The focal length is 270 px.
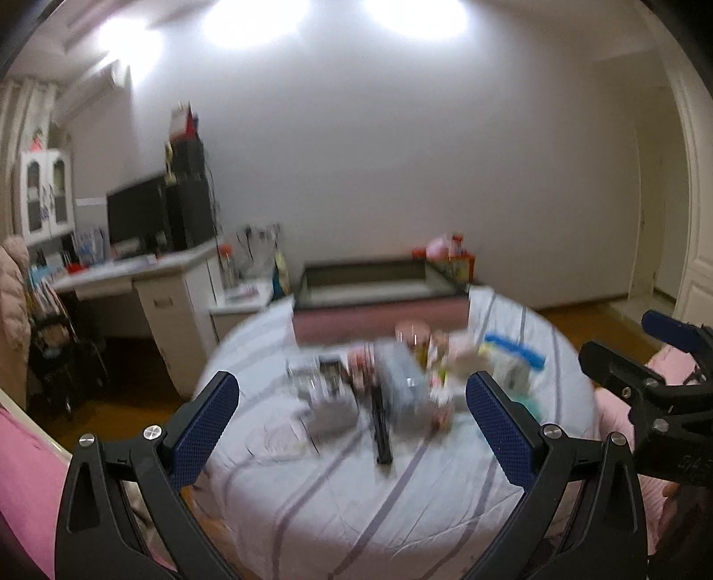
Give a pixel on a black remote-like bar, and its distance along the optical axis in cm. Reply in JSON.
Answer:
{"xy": [381, 424], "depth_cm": 22.6}

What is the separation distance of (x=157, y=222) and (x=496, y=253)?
6.940ft

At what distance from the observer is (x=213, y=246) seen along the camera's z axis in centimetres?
133.2

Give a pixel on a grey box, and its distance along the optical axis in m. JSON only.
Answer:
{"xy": [401, 384], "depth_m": 0.225}

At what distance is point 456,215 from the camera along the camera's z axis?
5.029ft

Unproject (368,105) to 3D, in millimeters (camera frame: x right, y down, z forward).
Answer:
(106, -1049, 1276)

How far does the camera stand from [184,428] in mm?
68

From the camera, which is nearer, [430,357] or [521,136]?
[430,357]

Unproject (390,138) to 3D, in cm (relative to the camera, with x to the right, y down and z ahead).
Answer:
(22.9, -87.1, 135.2)

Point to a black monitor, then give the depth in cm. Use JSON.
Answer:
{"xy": [138, 214], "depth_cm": 123.2}

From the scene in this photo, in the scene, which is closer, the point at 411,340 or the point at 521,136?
the point at 411,340

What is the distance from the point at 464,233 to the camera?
1.576 m

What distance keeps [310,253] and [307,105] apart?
0.867 m

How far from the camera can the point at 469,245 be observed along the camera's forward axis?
5.262 feet

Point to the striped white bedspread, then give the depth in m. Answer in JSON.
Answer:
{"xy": [339, 491], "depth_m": 0.179}

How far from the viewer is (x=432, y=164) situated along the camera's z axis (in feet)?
4.647

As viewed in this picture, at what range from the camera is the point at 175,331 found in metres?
1.104

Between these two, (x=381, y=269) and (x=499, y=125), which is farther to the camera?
(x=499, y=125)

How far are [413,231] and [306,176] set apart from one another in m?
0.690

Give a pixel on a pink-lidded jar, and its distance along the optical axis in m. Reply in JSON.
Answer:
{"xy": [412, 337], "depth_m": 0.319}

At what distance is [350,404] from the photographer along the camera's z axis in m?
0.238

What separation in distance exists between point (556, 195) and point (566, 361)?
189.6 centimetres

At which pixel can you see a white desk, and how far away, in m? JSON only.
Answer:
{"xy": [147, 272], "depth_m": 0.974}
